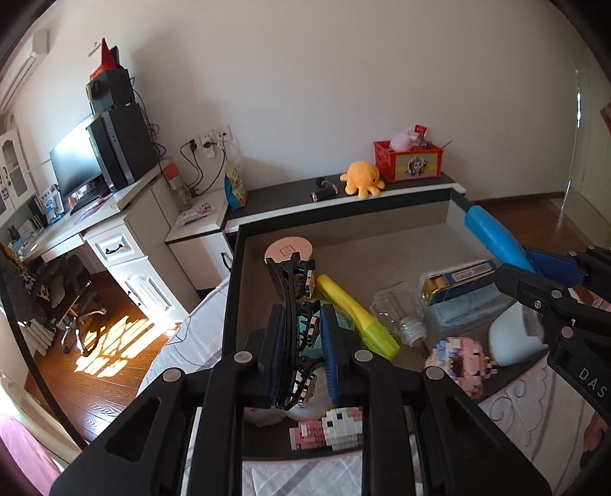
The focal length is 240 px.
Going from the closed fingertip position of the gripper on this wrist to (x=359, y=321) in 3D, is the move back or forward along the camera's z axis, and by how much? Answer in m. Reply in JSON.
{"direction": "forward", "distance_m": 0.052}

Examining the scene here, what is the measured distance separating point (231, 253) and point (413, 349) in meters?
0.981

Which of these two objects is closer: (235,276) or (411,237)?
(235,276)

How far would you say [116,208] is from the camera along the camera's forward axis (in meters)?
0.681

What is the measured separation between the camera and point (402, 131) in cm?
101.7

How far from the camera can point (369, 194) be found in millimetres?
1021

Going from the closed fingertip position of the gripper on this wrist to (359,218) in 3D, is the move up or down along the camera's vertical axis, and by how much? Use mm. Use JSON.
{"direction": "up", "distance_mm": 74}

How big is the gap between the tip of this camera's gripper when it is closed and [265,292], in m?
0.120

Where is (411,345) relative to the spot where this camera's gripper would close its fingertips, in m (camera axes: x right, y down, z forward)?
(0.089, 0.041, 0.031)

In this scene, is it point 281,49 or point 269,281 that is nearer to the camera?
point 269,281

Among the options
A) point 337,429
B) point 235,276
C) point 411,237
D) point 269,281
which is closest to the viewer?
point 337,429

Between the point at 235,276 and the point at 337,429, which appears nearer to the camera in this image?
the point at 337,429

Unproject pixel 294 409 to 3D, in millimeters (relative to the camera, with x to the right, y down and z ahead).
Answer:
(-3, 99, 123)

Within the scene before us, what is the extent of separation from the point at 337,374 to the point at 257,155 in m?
1.248

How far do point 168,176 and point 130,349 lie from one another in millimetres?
1015

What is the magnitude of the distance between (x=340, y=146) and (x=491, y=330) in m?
1.208

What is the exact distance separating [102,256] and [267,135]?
39.65 inches

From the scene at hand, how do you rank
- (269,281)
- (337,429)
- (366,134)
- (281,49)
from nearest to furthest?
(337,429)
(269,281)
(281,49)
(366,134)

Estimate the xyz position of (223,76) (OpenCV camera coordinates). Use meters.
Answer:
(-0.378, -0.858, 0.878)

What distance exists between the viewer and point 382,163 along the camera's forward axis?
1127 millimetres

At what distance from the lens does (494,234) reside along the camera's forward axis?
111mm

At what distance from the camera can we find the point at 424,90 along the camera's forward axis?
0.967m

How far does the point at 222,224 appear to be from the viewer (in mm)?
1006

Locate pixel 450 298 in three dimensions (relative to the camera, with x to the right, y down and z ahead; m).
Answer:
(0.125, 0.040, 0.164)

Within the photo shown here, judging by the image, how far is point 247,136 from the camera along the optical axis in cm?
109.4

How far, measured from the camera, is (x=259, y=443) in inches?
5.03

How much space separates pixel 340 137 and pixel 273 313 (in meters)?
1.236
